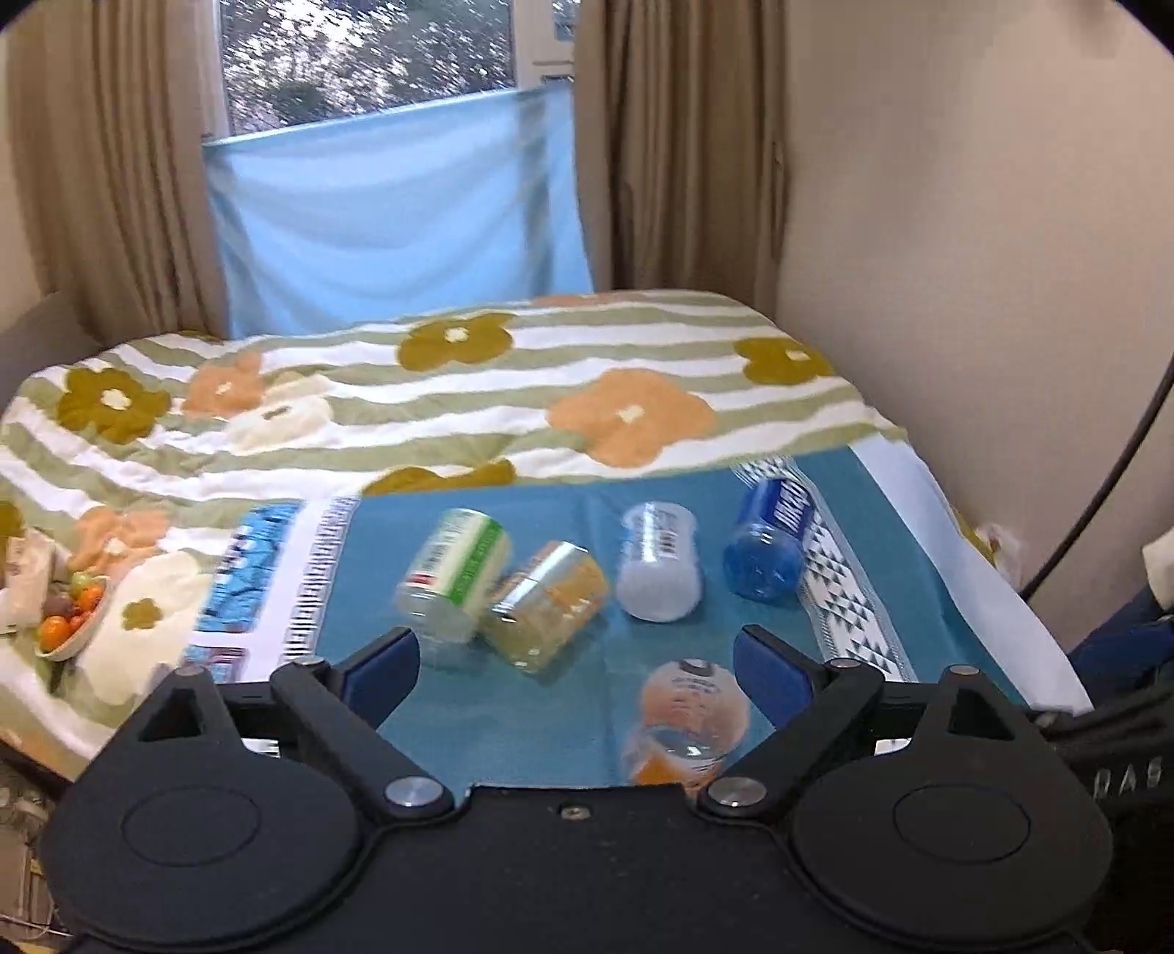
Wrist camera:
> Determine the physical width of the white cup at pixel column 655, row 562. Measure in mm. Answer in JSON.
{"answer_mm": 56}
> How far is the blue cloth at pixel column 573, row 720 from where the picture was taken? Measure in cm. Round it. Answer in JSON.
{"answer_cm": 35}
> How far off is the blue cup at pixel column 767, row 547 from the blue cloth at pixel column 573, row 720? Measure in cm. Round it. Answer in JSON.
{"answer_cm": 19}
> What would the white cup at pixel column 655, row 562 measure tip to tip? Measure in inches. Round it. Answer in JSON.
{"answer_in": 4}
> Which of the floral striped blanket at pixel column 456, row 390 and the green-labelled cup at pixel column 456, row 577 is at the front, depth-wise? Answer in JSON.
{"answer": "green-labelled cup"}
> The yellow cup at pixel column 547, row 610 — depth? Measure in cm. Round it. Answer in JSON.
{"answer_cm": 35}
